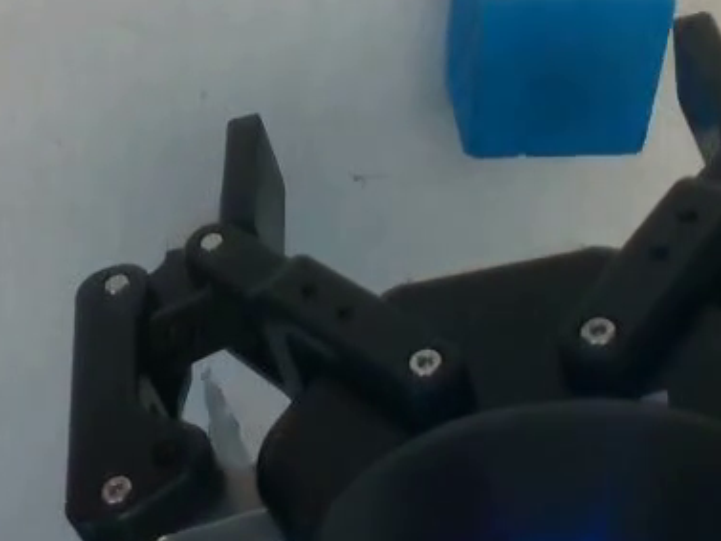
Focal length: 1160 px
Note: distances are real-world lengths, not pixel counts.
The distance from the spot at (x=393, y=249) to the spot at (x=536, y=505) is 28.2 cm.
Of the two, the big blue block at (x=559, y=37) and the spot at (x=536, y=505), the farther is the big blue block at (x=559, y=37).
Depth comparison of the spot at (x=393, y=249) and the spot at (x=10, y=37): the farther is the spot at (x=393, y=249).
